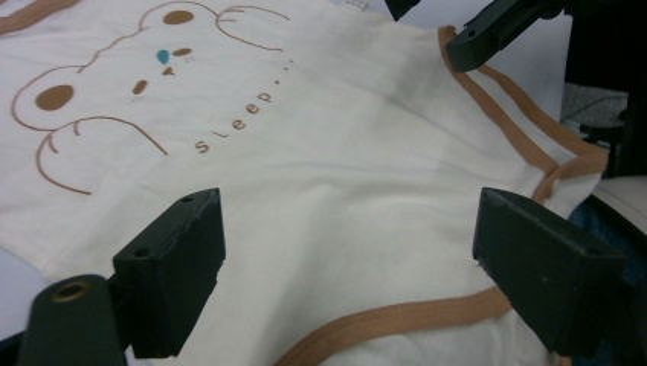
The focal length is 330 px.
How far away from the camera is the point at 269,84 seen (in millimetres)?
230

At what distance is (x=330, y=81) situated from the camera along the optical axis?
23.5 centimetres

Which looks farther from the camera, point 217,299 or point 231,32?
point 231,32

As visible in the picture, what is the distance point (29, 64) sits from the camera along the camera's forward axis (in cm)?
22.6

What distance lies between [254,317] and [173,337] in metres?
0.09

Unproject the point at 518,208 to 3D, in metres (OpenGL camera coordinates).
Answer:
(0.047, -0.006, -0.080)

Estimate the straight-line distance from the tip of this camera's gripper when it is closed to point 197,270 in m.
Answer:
0.06

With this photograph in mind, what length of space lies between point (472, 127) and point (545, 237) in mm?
164

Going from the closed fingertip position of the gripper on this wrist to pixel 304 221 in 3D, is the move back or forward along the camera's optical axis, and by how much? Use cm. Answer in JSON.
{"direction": "forward", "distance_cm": 6.0}

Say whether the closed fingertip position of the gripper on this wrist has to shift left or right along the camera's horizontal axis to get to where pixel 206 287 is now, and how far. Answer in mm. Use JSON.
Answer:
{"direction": "left", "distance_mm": 38}

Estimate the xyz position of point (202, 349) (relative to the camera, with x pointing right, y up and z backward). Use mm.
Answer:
(-51, -71, -139)

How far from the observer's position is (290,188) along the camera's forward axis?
183mm

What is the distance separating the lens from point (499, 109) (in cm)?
22.7

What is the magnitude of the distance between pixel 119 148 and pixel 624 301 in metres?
0.22

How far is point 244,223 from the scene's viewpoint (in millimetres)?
171

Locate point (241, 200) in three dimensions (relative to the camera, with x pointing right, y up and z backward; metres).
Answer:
(-0.044, -0.009, -0.178)

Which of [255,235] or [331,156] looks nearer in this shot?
[255,235]

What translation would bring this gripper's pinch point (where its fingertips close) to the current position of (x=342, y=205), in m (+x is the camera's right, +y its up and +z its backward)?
(0.001, -0.004, -0.066)

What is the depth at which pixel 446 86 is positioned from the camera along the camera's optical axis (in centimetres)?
24.0

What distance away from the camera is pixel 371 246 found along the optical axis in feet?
0.55

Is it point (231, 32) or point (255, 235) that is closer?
point (255, 235)

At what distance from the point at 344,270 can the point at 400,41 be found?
0.641 feet

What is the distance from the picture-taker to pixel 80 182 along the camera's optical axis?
0.18 metres

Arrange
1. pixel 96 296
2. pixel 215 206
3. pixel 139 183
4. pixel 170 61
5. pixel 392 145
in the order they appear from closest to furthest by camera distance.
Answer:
pixel 96 296
pixel 215 206
pixel 139 183
pixel 392 145
pixel 170 61

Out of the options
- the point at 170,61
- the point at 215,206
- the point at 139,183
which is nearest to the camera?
the point at 215,206

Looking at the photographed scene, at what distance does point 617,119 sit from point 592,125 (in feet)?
0.37

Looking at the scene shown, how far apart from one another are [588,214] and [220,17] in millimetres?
329
